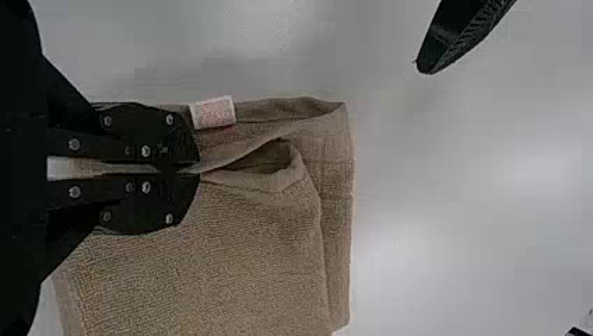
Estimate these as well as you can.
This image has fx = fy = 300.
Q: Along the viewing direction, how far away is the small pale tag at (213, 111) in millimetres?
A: ~214 mm
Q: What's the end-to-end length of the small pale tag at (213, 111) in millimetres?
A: ~30 mm
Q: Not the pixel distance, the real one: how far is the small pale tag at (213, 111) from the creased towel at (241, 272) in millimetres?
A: ~126 mm
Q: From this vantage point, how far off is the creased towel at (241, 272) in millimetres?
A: ~240 mm
